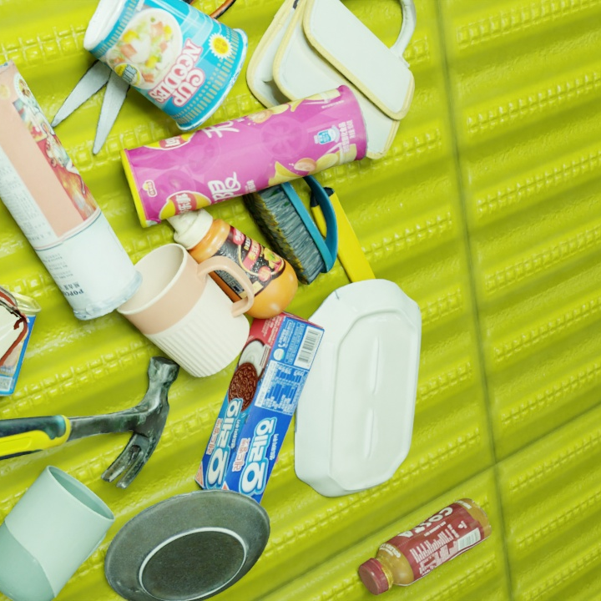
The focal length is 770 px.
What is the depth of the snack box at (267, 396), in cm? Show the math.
Opposite edges: (292, 315), (228, 489)
Real size ≈ 19.4 cm
Size in the image = √((292 − 228)² + (489 − 315)²) = 185 px
Distance = focal length × real size / size in the image = 770 × 19.4 / 185 = 80.7 cm
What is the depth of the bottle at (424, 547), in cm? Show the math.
Opposite edges: (362, 584), (483, 511)
Real size ≈ 17.6 cm
Size in the image = √((483 − 362)² + (584 − 511)²) = 141 px
Distance = focal length × real size / size in the image = 770 × 17.6 / 141 = 96.1 cm
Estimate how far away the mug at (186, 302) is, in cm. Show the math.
Opposite edges: (140, 259), (243, 348)
Real size ≈ 12.7 cm
Size in the image = √((243 − 140)² + (348 − 259)²) = 136 px
Distance = focal length × real size / size in the image = 770 × 12.7 / 136 = 71.9 cm
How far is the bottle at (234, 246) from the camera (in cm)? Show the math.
Opposite edges: (179, 214), (284, 309)
Real size ≈ 13.8 cm
Size in the image = √((284 − 179)² + (309 − 214)²) = 142 px
Distance = focal length × real size / size in the image = 770 × 13.8 / 142 = 74.8 cm
